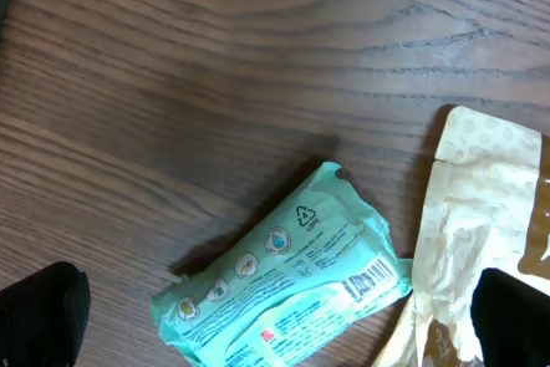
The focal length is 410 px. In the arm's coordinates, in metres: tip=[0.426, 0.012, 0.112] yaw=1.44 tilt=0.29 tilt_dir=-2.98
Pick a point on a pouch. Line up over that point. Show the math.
Pouch: at (535, 256)
Where the gripper would land: (292, 169)
Error right in the picture: about 0.106 m
Error up in the picture: about -0.026 m
Picture right, in the arm's axes = (cos(yaw), sin(yaw)) = (cos(1.44), sin(1.44)) = (0.130, 0.991)
Picture up, in the arm's axes = (-sin(yaw), cos(yaw)) = (-0.991, 0.130)
Move = error right * picture right + error up * picture up = 0.106 * (0.130, 0.991) + (-0.026) * (-0.991, 0.130) = (0.040, 0.102) m
Goal = tip + move = (0.426, 0.012) + (0.040, 0.102) = (0.466, 0.114) m
Length of the move = sqrt(0.040^2 + 0.102^2) = 0.110 m
Lined up already (within 0.02 m)? 0.110 >= 0.02, so no
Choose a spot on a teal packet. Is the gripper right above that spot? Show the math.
Teal packet: at (285, 286)
Where the gripper would land: (292, 169)
Error right in the picture: about -0.001 m
Error up in the picture: about -0.054 m
Picture right, in the arm's axes = (cos(yaw), sin(yaw)) = (cos(1.44), sin(1.44)) = (0.130, 0.991)
Picture up, in the arm's axes = (-sin(yaw), cos(yaw)) = (-0.991, 0.130)
Move = error right * picture right + error up * picture up = -0.001 * (0.130, 0.991) + (-0.054) * (-0.991, 0.130) = (0.053, -0.008) m
Goal = tip + move = (0.426, 0.012) + (0.053, -0.008) = (0.479, 0.004) m
Length of the move = sqrt(0.053^2 + (-0.008)^2) = 0.054 m
Lined up (within 0.02 m)? 0.054 >= 0.02, so no
